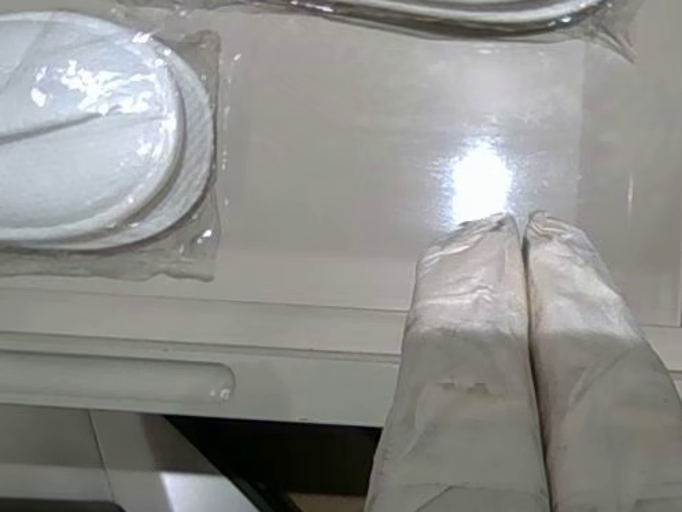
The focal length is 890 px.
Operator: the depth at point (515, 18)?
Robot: 0.426 m.
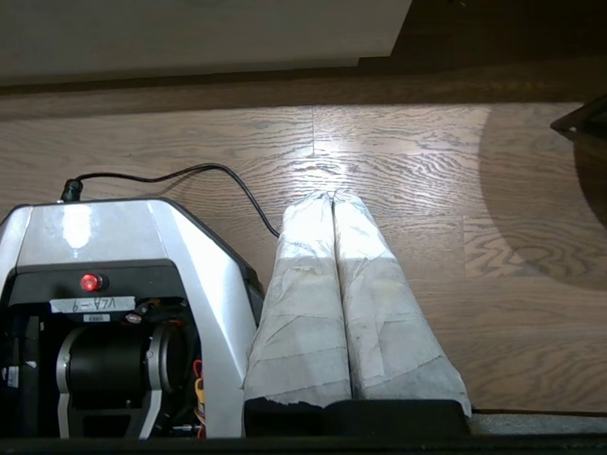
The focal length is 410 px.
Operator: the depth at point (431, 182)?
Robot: 0.836 m.
